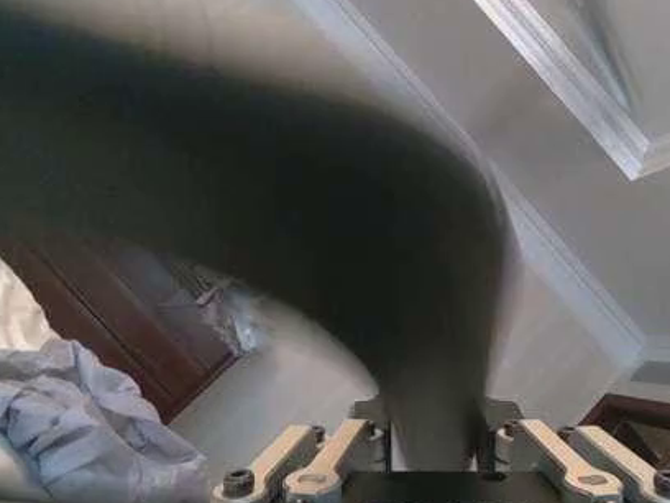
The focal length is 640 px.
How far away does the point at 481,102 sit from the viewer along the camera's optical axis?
10.125 ft

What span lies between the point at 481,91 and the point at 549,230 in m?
0.90

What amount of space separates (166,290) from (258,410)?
814 millimetres

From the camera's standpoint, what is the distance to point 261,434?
10.294 feet

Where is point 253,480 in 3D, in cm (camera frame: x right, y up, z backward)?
(-1.6, -4.5, -12.8)

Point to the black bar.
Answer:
(424, 331)

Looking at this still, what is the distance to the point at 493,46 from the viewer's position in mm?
2711

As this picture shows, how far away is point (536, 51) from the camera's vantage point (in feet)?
8.37

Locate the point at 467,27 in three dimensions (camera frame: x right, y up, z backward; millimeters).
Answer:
(573, 969, -2758)

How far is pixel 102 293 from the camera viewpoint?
2742mm

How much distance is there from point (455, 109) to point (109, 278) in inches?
73.37

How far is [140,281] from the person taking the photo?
275.4 centimetres

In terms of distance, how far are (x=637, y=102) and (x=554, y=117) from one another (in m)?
0.38

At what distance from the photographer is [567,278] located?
3.45 metres

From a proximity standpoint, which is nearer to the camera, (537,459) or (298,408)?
(537,459)

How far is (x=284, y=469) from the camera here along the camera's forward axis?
139 mm

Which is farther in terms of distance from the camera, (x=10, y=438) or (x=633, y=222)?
(x=633, y=222)

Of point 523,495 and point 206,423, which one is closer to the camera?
point 523,495
